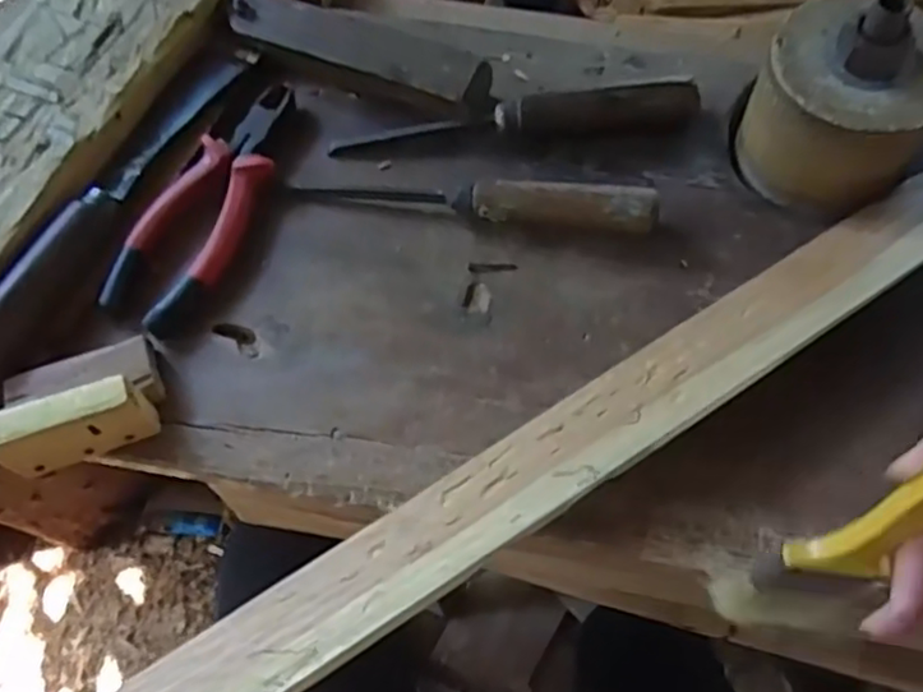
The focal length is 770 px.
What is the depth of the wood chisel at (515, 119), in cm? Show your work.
Edges: (334, 142), (698, 111)
Real size parallel to the image plane ≈ 23.3 cm
Size in the image = √((698 − 334)² + (142 − 111)²) = 365 px
Distance = focal length × real size ÷ size in the image = 770 × 23.3 ÷ 365 = 49.2 cm
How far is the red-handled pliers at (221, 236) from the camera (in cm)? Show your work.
Edges: (280, 83), (115, 313)
Real size parallel to the image plane ≈ 17.8 cm
Size in the image = √((280 − 115)² + (313 − 83)²) = 283 px
Distance = focal length × real size ÷ size in the image = 770 × 17.8 ÷ 283 = 48.4 cm
